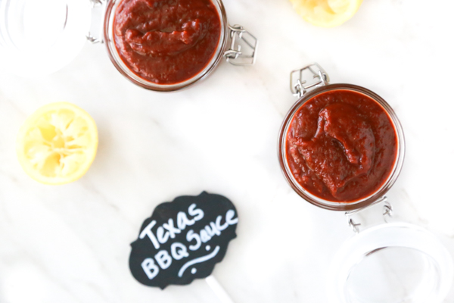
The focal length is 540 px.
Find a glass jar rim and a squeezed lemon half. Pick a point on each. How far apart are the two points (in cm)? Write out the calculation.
Glass jar rim: at (332, 203), depth ≈ 36.1 cm
Squeezed lemon half: at (57, 143), depth ≈ 38.1 cm
Difference across the image ≈ 19.5 cm
Depth difference = 38.1 - 36.1 = 2.0 cm
Distance = √(difference across the image² + depth difference²) = √(19.5² + 2.0²) = 19.6 cm
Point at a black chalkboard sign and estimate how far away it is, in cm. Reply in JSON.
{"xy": [183, 240], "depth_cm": 39.6}
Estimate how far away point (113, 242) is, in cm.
39.8
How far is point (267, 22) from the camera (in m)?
0.39
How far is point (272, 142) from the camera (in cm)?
39.1
